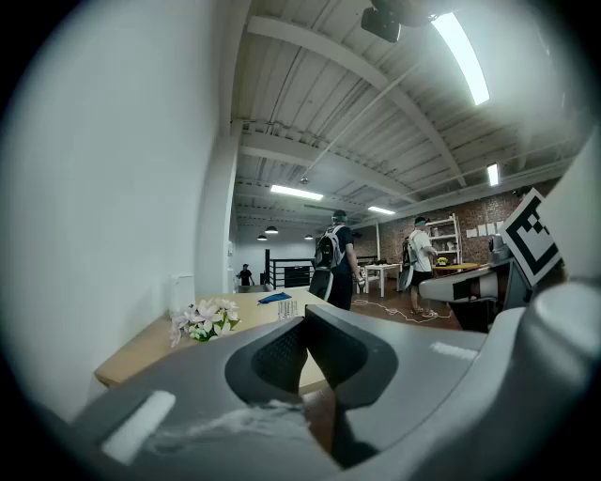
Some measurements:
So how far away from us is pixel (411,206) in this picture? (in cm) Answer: around 386.6 centimetres
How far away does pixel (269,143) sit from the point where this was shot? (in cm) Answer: around 191.3 centimetres
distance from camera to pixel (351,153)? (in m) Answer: around 2.358 metres
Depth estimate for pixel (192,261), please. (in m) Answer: around 1.044 metres
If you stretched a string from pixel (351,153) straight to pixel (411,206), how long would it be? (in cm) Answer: around 305.0 centimetres
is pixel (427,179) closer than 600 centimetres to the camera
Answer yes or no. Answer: yes
